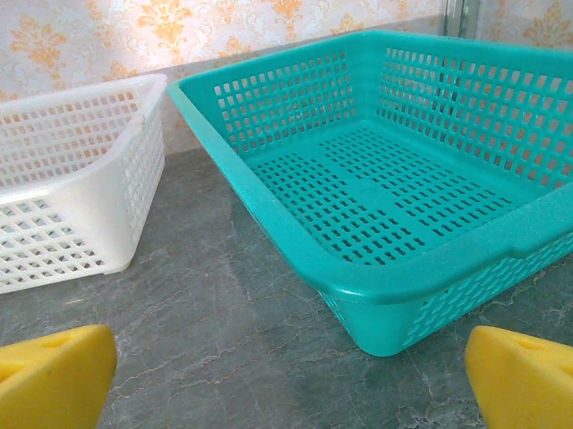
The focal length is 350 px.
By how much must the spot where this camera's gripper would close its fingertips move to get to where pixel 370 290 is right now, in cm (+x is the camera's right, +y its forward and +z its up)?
(2.4, 1.5, 1.1)

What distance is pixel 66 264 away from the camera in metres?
0.265

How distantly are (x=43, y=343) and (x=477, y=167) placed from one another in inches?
13.40

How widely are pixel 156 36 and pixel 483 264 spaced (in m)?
0.429

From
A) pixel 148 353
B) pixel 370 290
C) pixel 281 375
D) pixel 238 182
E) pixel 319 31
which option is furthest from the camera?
pixel 319 31

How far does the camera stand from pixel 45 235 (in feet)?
0.776

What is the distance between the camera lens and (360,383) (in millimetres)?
187

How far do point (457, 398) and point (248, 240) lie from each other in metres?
0.187

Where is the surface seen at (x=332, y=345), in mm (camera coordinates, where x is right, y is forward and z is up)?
(25, 208, -80)

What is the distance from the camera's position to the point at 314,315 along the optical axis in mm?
227

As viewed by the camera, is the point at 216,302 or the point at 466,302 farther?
the point at 216,302

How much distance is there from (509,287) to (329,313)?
0.115 meters

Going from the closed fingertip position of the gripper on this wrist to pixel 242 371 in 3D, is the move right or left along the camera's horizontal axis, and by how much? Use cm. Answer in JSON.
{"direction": "left", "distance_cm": 2.8}

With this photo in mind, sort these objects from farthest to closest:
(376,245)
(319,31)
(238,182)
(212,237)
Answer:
1. (319,31)
2. (212,237)
3. (376,245)
4. (238,182)

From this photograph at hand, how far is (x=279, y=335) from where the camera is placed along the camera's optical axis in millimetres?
219

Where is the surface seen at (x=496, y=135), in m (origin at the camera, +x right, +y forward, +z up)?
(0.178, 0.299, 0.066)

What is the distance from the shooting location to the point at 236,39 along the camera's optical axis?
0.424 metres

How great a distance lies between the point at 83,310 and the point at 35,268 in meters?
0.049

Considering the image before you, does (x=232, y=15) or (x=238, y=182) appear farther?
(x=232, y=15)

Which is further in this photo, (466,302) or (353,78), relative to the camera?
(353,78)

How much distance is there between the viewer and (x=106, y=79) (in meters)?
0.423

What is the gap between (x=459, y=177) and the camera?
320 mm

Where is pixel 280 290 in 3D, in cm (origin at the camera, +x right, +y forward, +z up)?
(-0.7, 24.9, -5.6)

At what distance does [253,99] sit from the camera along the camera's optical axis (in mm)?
394

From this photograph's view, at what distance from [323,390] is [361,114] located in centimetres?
34.8

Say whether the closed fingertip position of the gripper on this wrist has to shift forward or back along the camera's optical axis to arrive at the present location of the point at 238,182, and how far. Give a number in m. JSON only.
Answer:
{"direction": "forward", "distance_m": 0.079}

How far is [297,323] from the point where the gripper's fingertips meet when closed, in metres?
0.136
